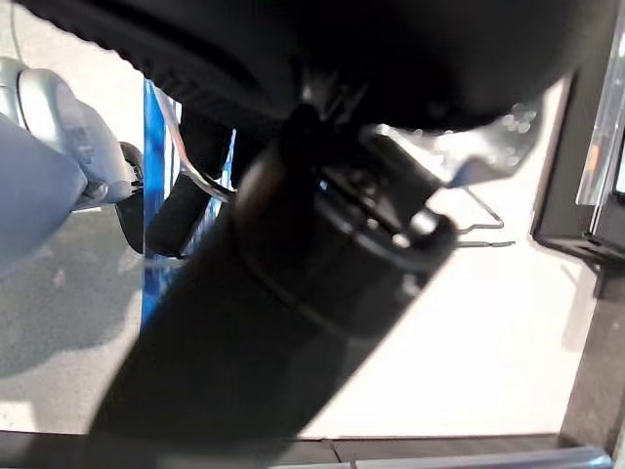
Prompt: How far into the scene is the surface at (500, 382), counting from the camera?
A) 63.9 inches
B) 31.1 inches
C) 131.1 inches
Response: B) 31.1 inches

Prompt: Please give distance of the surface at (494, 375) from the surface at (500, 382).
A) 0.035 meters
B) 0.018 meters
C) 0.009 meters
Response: A) 0.035 meters

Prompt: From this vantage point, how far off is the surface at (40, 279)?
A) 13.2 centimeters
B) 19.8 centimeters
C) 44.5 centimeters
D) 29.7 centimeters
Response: C) 44.5 centimeters

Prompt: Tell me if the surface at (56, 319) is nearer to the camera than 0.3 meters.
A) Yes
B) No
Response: B) No

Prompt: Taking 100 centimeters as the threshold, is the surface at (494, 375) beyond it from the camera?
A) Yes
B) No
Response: B) No

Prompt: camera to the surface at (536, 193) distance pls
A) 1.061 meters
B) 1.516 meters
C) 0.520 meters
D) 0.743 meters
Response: D) 0.743 meters

